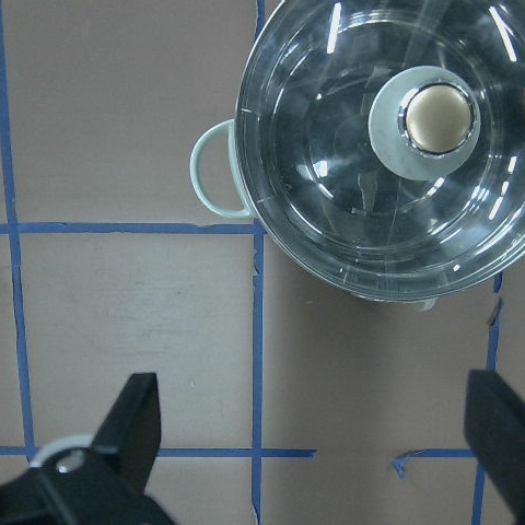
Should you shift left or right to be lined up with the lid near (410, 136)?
right
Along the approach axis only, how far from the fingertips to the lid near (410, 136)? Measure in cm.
15.8
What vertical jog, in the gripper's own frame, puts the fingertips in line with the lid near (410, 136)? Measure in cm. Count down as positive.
-8.0
